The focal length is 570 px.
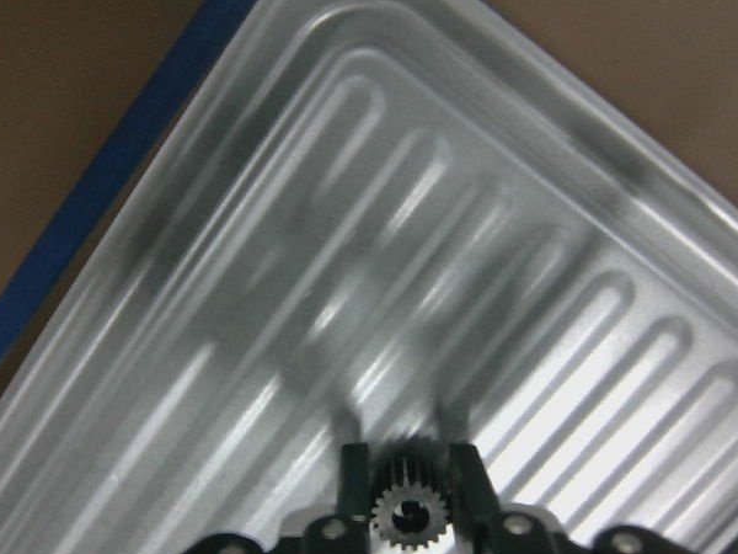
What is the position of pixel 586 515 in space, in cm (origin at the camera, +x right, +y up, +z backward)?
(6.1, -6.7, -16.2)

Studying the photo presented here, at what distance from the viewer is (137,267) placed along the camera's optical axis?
148mm

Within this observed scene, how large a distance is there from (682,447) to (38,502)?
0.181 meters

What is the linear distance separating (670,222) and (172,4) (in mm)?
135

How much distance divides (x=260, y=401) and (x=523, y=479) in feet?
0.250

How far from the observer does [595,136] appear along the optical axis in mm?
140

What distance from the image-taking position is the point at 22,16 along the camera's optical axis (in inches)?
5.49

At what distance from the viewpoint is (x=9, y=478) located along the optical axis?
159 millimetres

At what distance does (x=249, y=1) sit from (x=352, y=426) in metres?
0.112

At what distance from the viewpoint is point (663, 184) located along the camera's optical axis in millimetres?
144

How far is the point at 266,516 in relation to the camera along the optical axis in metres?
0.162

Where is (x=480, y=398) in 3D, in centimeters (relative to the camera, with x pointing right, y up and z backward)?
(3.0, -3.3, -15.5)

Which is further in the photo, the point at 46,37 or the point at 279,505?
the point at 279,505

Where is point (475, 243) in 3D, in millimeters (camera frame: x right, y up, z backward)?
(27, 9, -146)

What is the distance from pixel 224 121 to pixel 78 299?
0.204 feet

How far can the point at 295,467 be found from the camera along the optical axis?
0.159 metres

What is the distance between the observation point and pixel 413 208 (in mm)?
145

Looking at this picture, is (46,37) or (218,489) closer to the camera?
(46,37)

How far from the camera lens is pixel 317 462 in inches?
6.26
